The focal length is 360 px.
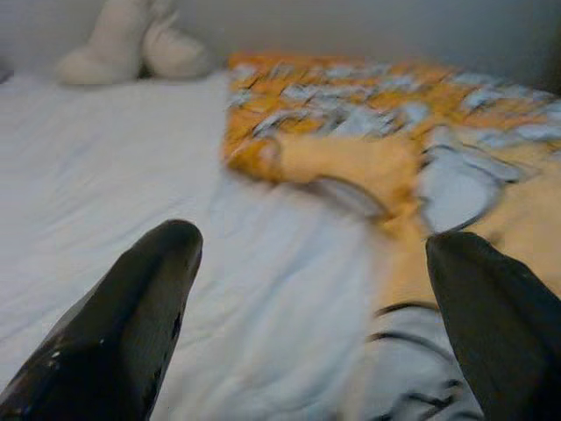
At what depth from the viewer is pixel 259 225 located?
42.2 cm

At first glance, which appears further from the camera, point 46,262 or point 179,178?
point 179,178

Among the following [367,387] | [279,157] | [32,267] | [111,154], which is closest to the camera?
[367,387]

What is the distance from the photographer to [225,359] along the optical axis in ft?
0.959

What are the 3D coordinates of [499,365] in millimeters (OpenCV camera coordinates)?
(42, 30, 70)

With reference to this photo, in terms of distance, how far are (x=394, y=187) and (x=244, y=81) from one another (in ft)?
2.562

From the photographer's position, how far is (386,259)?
350 mm

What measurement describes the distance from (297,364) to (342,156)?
0.257 m

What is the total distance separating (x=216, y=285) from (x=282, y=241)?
0.293ft

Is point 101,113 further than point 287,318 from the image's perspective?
Yes

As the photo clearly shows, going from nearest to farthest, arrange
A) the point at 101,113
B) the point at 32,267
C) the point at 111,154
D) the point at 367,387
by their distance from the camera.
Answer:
the point at 367,387, the point at 32,267, the point at 111,154, the point at 101,113

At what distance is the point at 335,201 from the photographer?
17.45 inches

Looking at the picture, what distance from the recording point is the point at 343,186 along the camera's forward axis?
1.385 ft

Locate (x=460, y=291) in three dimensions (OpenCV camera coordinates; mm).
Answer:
(42, 19, 85)

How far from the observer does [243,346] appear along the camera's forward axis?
299mm

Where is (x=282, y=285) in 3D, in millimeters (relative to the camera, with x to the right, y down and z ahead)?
(-2, 70, 344)

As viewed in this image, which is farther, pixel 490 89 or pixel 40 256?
pixel 490 89

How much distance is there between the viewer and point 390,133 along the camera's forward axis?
644 mm

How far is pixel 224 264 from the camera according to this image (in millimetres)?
368

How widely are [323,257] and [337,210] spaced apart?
8.5 centimetres

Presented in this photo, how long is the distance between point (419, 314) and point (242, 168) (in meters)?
0.332

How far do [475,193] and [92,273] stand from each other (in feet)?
1.316

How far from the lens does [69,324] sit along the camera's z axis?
0.197 ft
